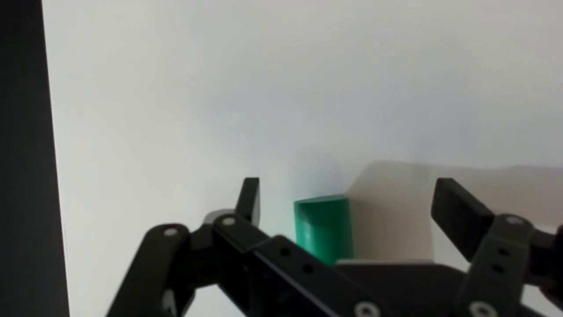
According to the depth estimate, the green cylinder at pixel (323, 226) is 15.6 cm from the camera.
